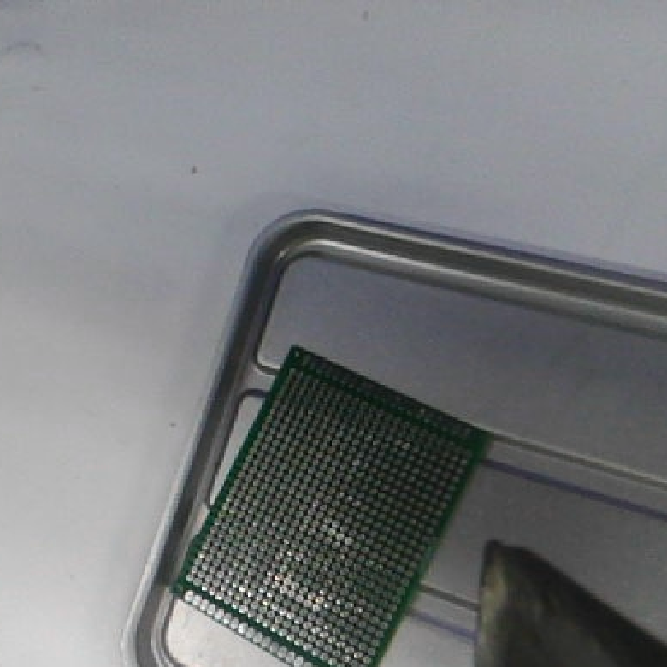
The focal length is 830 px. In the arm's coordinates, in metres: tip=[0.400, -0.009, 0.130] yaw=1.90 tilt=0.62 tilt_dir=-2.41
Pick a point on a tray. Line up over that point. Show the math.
Tray: pixel (618, 385)
Going straight down, the gripper lands at: (342, 592)
Offset right in the image ≈ 0.070 m
Offset up in the image ≈ 0.048 m
Image right, in the arm's axes = (cos(yaw), sin(yaw)) = (cos(1.90), sin(1.90)) = (-0.323, 0.946)
Image up, in the arm's axes = (-sin(yaw), cos(yaw)) = (-0.946, -0.323)
Move = offset right × image right + offset up × image up = 0.070 × (-0.323, 0.946) + 0.048 × (-0.946, -0.323) = (-0.068, 0.051) m
Goal = tip + move = (0.400, -0.009) + (-0.068, 0.051) = (0.332, 0.042) m
Distance to move = √((-0.068)² + 0.051²) = 0.085 m
Lined up before moving (within 0.02 m)? 0.085 ≥ 0.02, so no
